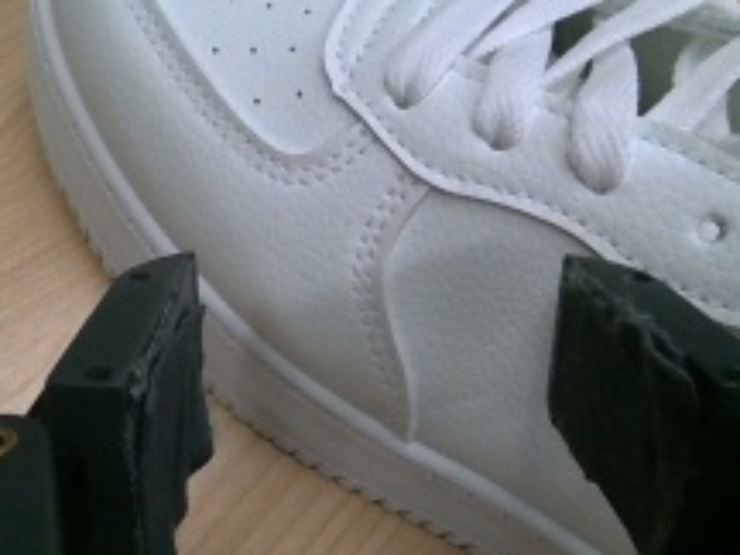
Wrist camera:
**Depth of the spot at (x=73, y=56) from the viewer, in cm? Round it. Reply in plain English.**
Along the camera's viewing axis, the spot at (x=73, y=56) is 14 cm out.

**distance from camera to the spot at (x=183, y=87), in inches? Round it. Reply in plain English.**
The z-distance from the camera to the spot at (x=183, y=87) is 5 in.

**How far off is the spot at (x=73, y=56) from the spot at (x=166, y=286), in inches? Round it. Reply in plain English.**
The Euclidean distance from the spot at (x=166, y=286) to the spot at (x=73, y=56) measures 3 in.

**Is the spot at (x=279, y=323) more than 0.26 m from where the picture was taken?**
no

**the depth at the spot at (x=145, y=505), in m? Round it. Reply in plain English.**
Along the camera's viewing axis, the spot at (x=145, y=505) is 0.07 m out.

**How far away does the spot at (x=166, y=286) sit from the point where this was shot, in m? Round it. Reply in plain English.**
From the lens, the spot at (x=166, y=286) is about 0.09 m away.

